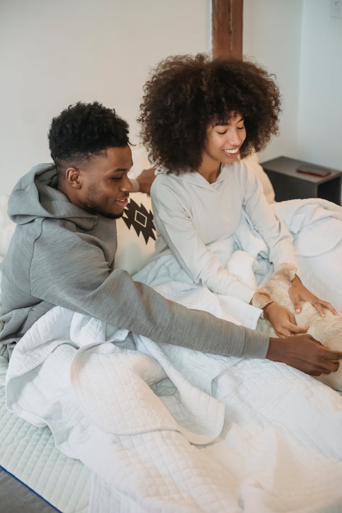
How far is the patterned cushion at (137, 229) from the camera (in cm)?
177.4
